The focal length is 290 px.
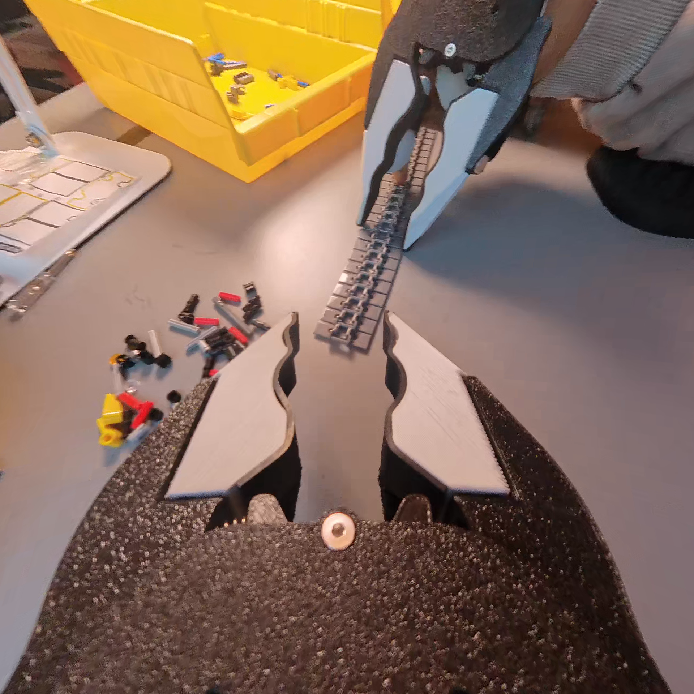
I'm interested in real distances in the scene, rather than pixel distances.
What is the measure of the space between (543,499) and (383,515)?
104 mm

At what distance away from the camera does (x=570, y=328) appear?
0.656 feet

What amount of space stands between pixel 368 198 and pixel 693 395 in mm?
246

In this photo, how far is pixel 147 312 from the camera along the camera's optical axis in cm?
21.1

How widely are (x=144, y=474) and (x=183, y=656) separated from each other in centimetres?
3.7

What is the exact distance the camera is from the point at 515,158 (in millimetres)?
296

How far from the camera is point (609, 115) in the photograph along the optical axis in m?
0.225

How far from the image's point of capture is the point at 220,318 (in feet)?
0.681

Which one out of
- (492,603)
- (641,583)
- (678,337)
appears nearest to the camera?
(492,603)

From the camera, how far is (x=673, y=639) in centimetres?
12.4

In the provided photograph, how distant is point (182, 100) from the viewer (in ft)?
0.786

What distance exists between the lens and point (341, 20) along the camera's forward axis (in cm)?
30.3

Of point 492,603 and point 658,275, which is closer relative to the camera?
point 492,603

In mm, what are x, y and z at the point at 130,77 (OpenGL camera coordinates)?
(-197, 245, -265)

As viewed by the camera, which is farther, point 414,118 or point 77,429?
point 414,118

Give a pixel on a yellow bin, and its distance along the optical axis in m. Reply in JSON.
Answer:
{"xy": [262, 127], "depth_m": 0.241}

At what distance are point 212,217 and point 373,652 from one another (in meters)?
0.298

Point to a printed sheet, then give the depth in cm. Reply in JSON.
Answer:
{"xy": [56, 195], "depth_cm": 25.5}

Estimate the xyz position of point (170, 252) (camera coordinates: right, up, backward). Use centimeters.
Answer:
(-14.5, 7.8, -23.9)
